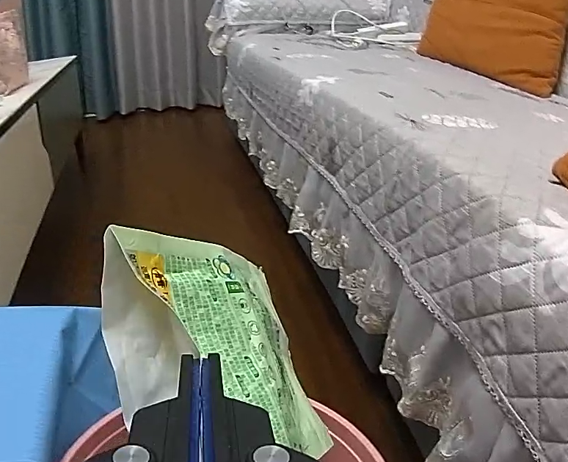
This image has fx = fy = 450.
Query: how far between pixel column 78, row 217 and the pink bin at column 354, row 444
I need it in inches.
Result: Around 42.5 inches.
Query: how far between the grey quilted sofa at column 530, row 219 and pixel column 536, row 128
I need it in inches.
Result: Around 14.3 inches.
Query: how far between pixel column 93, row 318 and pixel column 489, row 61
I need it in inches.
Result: Around 42.4 inches.
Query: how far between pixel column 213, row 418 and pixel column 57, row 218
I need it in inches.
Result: Around 48.4 inches.
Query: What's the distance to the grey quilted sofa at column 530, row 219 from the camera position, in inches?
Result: Around 13.9 inches.
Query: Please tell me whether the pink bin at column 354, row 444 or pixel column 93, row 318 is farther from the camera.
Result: Pixel column 93, row 318.
